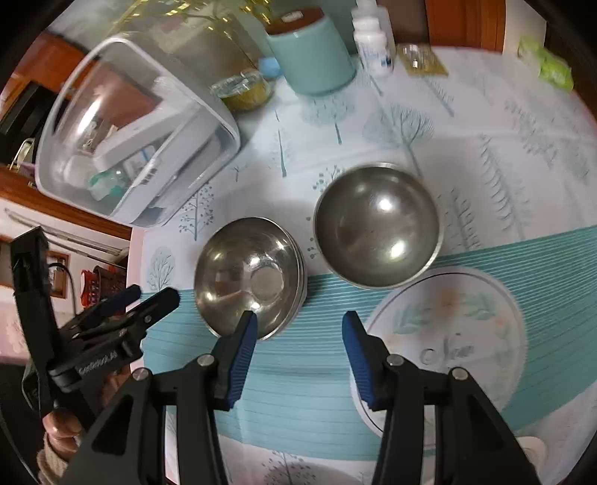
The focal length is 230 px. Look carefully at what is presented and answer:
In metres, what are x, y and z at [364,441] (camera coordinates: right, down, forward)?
(0.073, 0.206, 0.184)

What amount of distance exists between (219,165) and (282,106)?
148 millimetres

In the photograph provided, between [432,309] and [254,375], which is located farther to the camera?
[254,375]

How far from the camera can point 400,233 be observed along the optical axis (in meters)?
0.191

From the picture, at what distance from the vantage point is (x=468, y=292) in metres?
0.181

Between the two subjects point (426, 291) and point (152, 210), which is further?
point (152, 210)

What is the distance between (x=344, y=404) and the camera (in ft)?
0.672

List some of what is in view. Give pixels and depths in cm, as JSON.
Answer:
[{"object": "deep steel bowl", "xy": [377, 228], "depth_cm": 20.6}]

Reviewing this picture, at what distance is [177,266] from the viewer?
0.340 meters

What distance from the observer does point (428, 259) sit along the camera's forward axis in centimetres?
15.6

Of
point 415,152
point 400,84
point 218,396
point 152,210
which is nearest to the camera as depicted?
point 218,396

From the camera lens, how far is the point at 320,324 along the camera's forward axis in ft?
0.769

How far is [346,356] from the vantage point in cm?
21.7

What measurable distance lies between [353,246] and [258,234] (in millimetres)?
91

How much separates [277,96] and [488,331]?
1.543ft

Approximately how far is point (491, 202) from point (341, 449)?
1.082 feet

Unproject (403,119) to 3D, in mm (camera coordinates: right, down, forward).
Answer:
(139, -183, 240)

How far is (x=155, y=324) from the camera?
340 millimetres
